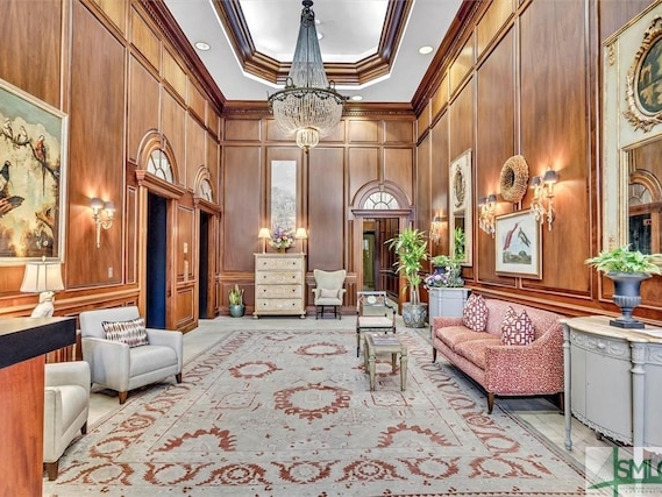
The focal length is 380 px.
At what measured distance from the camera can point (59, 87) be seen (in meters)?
3.71

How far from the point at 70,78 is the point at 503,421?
527cm

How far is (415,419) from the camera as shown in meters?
3.28

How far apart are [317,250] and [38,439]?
8131mm

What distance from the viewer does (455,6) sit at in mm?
5604

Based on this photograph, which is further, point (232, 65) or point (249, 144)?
point (249, 144)

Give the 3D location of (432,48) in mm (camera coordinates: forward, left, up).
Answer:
(6733, -1801, 3557)

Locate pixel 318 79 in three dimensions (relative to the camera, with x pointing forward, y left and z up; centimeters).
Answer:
(584, 20, 260)

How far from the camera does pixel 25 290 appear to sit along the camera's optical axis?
9.98ft

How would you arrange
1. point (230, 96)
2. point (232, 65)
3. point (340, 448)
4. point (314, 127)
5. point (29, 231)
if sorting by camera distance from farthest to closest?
point (230, 96)
point (232, 65)
point (314, 127)
point (29, 231)
point (340, 448)

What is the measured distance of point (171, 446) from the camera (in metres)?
2.84

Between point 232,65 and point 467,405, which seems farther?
point 232,65

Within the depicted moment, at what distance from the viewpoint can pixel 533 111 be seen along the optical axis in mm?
4091

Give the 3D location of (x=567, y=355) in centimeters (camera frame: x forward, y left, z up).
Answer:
(277, -173, -78)

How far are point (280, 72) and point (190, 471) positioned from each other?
7.33 metres

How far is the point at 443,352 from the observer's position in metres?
4.62

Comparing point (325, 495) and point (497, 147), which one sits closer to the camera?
point (325, 495)

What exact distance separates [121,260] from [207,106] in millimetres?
4670

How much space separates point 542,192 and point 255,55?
5.92 m

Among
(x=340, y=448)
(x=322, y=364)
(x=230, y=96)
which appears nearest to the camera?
(x=340, y=448)

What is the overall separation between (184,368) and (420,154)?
268 inches

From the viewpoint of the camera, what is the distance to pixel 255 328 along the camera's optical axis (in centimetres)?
743

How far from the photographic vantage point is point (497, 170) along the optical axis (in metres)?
4.95
